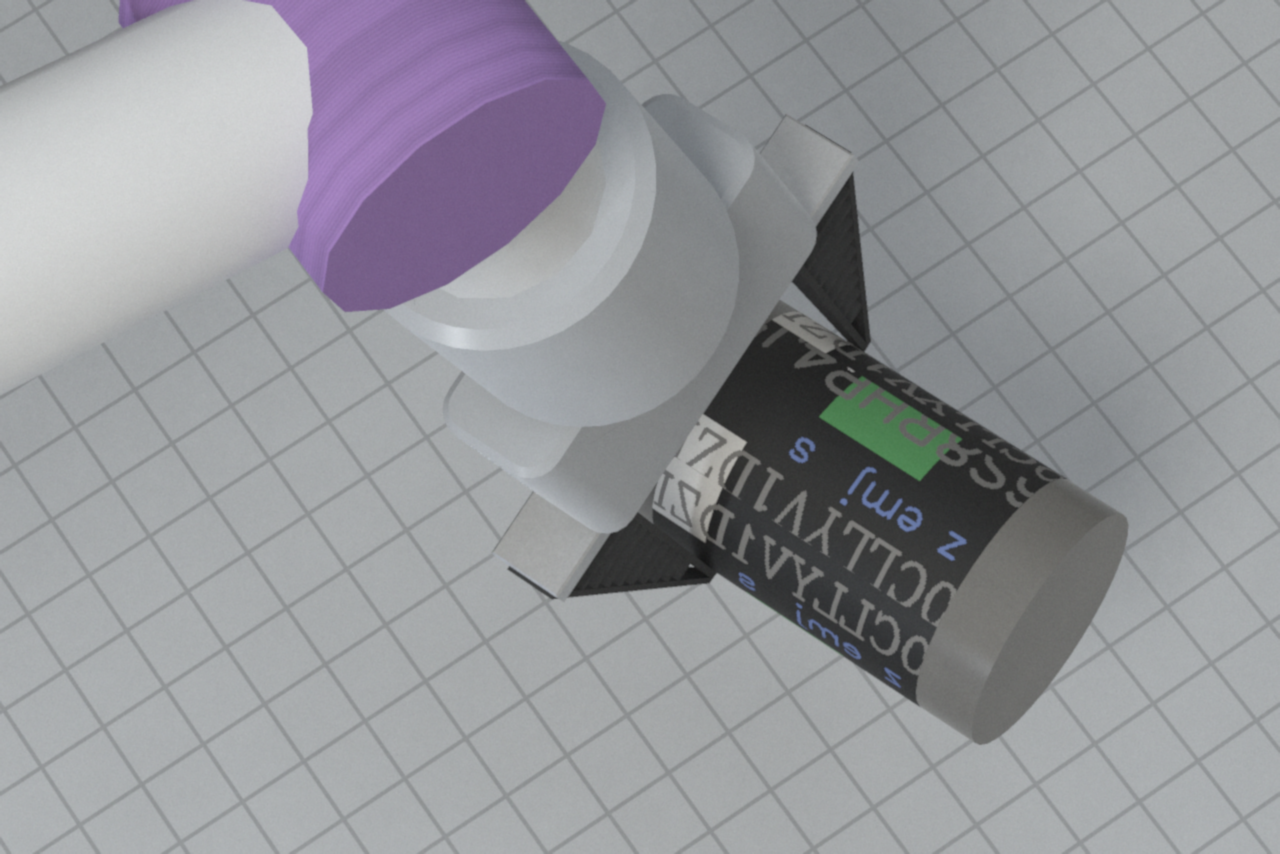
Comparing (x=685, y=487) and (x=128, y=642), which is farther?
(x=128, y=642)

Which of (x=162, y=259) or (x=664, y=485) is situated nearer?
(x=162, y=259)

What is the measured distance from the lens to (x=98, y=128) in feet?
1.907

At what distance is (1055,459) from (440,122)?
52.4 centimetres

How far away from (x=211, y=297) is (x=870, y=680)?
21.7 cm

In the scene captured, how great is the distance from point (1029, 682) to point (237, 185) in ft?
1.119

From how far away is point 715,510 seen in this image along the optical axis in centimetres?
87.5

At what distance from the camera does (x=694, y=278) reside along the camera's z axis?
2.338 feet

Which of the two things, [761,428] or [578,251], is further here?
[761,428]

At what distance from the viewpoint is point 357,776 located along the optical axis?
1.062m

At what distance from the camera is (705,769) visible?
1.060 meters

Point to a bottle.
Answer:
(890,526)

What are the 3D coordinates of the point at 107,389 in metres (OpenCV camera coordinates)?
(-0.150, -0.011, 1.105)

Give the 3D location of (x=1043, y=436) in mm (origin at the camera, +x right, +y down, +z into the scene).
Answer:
(112, 3, 1093)

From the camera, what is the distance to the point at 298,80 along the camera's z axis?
59.5 cm

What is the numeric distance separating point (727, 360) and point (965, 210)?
13.27 inches

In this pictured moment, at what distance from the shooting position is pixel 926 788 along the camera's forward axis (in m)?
1.057

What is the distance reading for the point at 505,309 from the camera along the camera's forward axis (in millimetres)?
682
